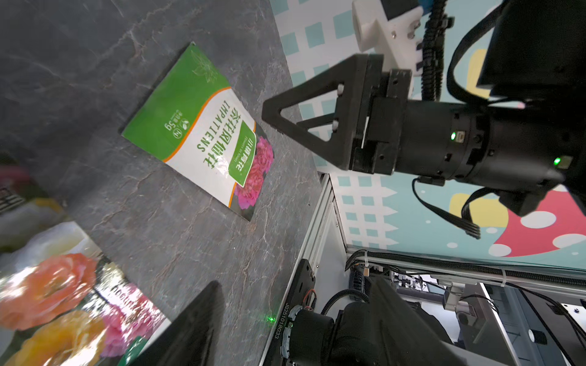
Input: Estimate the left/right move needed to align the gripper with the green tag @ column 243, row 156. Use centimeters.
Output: left: 5.9
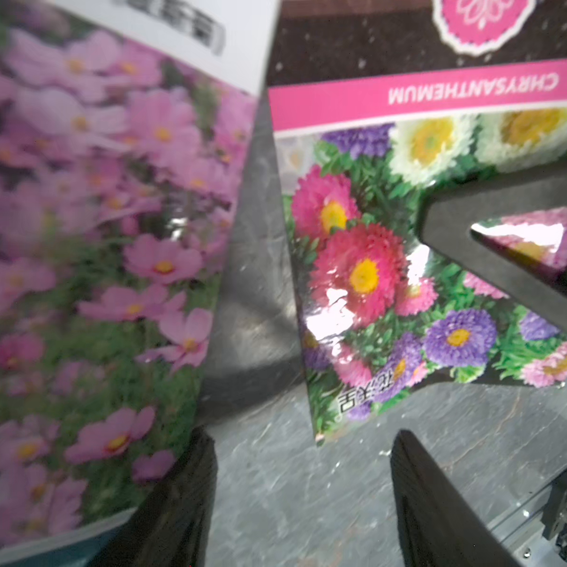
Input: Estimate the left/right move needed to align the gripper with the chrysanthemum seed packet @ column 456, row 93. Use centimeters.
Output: right: 3.9
